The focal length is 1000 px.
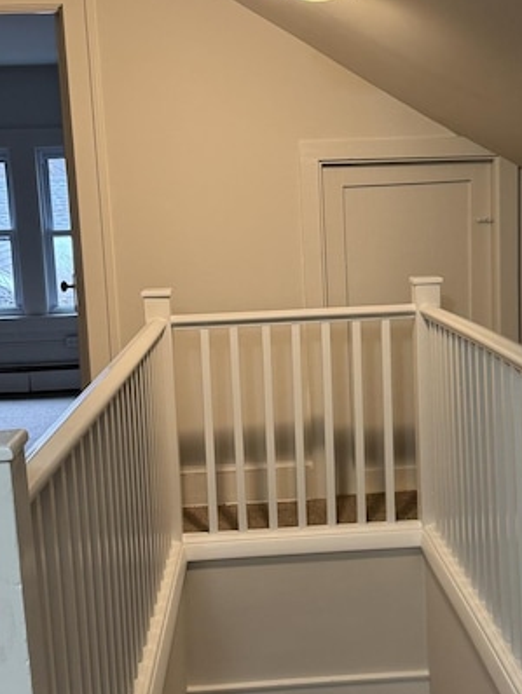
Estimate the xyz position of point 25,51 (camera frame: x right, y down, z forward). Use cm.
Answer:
(-167, -211, 715)

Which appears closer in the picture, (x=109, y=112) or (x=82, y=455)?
(x=82, y=455)

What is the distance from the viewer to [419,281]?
3492 millimetres

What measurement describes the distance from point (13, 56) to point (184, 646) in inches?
207

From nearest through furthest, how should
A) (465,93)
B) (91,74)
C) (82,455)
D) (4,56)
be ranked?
(82,455) < (465,93) < (91,74) < (4,56)

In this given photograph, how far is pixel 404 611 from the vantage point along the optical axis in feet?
12.1

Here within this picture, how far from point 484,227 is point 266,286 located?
98 centimetres

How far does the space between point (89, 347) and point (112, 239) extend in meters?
0.46

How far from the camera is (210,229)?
4158mm

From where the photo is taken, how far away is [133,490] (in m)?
2.54

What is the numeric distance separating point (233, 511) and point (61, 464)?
8.49 feet

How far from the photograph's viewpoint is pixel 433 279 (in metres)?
3.48

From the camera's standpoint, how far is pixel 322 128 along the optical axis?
414cm

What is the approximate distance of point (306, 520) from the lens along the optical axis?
3.70 m

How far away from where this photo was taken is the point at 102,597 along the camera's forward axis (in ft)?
6.53

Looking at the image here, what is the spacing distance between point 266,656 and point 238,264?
157 cm

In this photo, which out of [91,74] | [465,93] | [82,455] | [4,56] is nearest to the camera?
[82,455]

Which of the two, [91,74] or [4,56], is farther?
[4,56]

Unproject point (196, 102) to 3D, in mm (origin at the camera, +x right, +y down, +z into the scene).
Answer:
(-263, -1007, 4096)

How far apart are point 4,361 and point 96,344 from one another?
13.3 feet

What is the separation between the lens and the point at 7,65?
7.81 m

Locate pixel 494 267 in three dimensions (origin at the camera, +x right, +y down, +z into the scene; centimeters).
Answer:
(101, -34, 427)
